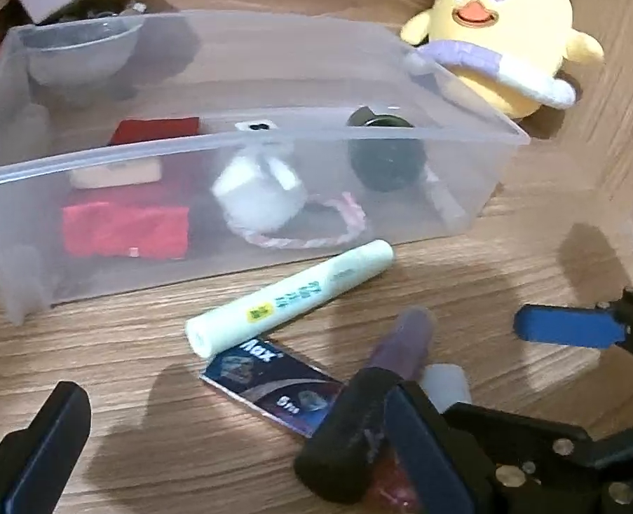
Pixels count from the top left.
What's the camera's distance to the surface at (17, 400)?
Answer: 12.5cm.
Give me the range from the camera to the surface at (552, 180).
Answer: 35.3cm.
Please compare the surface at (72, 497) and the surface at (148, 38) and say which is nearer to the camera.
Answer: The surface at (72, 497).
